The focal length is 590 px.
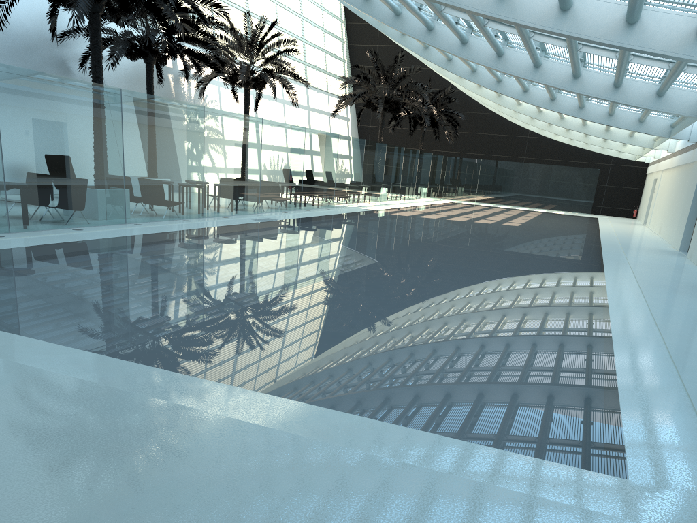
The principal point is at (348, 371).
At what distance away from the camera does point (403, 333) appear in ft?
20.9

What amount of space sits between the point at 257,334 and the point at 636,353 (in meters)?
4.01

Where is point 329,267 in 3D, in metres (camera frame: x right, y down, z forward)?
(-0.31, -1.74, 9.92)

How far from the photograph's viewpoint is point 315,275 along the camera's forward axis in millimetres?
9155

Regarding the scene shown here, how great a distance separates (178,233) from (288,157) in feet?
25.3

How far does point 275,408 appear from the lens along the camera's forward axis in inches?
162

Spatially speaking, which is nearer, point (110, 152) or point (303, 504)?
point (303, 504)

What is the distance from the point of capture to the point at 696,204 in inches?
686

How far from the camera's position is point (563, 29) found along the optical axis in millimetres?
8789

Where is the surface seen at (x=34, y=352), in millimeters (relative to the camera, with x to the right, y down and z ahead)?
(-2524, -157, 4769)

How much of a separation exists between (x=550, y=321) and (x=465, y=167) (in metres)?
33.2

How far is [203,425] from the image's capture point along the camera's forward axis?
3698 mm

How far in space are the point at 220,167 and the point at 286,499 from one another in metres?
14.2

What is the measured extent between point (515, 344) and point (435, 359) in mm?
1236

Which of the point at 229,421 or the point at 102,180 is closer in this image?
the point at 229,421

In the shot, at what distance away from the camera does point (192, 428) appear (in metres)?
3.64

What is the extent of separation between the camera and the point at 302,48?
33.4 m

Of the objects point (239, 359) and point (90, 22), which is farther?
point (90, 22)

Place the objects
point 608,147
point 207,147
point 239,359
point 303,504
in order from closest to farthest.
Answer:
point 303,504 → point 239,359 → point 207,147 → point 608,147

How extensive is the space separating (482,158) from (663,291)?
3107 cm

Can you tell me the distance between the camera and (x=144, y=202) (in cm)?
1309

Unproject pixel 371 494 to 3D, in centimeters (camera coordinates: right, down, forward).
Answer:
(12, 64, 309)

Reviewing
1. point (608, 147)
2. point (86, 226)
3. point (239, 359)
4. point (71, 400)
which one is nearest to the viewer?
point (71, 400)
